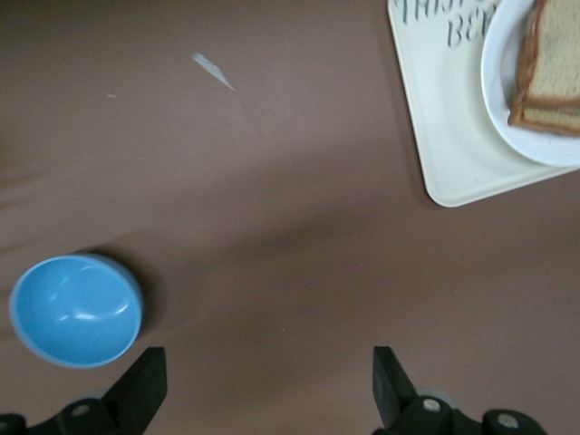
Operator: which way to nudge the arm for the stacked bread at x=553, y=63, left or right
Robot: right
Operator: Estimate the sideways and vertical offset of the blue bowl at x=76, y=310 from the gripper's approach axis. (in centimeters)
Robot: left: 24.9 centimeters and down: 6.6 centimeters
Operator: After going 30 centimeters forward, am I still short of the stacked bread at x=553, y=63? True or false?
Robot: false
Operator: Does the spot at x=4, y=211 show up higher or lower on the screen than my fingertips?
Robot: higher
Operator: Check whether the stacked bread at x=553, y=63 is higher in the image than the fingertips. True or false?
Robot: true
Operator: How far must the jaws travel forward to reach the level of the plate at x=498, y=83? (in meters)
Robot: about 0.262 meters
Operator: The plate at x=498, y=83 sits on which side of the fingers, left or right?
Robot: right
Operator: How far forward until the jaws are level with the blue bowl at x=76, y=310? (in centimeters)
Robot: about 24.7 centimeters
